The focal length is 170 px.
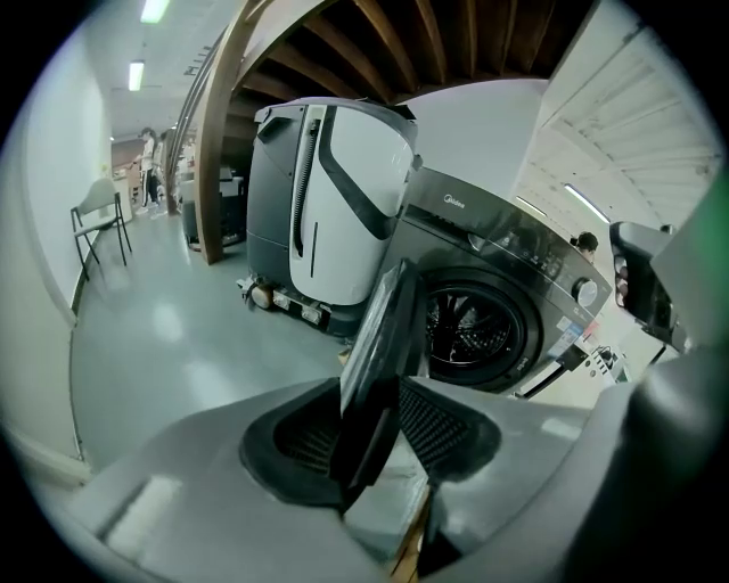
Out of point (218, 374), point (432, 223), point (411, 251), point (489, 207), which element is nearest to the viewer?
point (489, 207)

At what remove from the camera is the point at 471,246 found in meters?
0.333

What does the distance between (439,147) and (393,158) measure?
47.06 inches

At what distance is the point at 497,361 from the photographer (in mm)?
406

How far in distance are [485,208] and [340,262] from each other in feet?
1.694

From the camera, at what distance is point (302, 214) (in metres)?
0.589

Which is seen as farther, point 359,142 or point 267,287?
point 267,287

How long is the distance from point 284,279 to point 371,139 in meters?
0.672

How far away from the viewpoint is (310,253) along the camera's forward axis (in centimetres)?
66.2

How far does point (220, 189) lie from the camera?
1009 mm

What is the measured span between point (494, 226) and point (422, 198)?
16.8cm

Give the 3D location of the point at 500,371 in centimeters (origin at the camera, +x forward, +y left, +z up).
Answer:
(39.7, -38.4, -22.5)

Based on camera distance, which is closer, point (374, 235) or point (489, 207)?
point (489, 207)

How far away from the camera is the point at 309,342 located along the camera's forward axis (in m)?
0.872

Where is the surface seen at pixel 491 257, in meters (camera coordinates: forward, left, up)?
(0.320, -0.269, 0.077)

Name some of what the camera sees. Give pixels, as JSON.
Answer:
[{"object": "drum", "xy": [469, 329]}]

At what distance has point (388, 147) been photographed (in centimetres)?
47.1

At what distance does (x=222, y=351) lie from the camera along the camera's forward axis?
69.1cm
